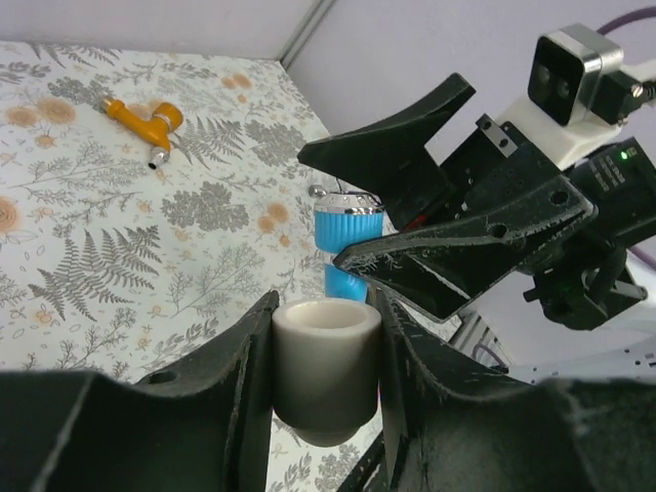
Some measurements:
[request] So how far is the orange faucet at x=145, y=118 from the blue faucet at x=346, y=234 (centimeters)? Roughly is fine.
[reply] 51 cm
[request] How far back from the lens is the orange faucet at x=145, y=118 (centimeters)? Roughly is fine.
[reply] 59 cm
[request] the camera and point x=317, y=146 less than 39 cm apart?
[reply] yes
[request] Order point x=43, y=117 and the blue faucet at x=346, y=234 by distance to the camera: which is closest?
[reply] the blue faucet at x=346, y=234
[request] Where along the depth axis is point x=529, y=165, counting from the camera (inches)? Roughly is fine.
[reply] 9 in
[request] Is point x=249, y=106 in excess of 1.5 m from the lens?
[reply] no
